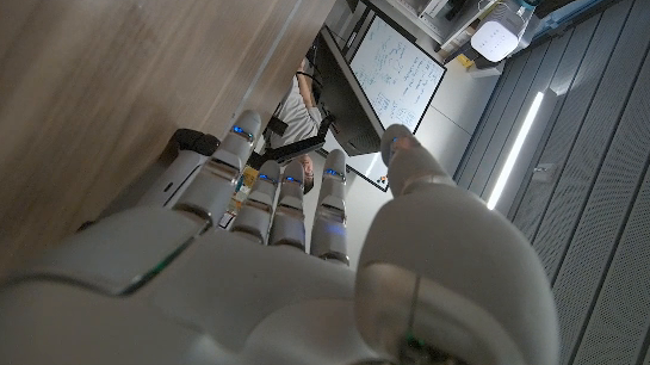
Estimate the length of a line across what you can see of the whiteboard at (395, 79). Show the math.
Actual span ≈ 74.3 cm
Endpoints: (353, 56), (430, 98)
Span in pixels = √((430 − 353)² + (98 − 56)²) = 88 px
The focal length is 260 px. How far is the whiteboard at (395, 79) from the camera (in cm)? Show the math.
Depth = focal length × actual span ÷ span in pixels = 260 × 74.3 ÷ 88 = 219.5 cm
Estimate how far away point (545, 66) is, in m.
2.236
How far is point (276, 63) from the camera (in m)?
0.419
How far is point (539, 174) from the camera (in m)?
1.777
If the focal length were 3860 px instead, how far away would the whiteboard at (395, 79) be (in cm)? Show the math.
Depth = focal length × actual span ÷ span in pixels = 3860 × 74.3 ÷ 88 = 3259.1 cm
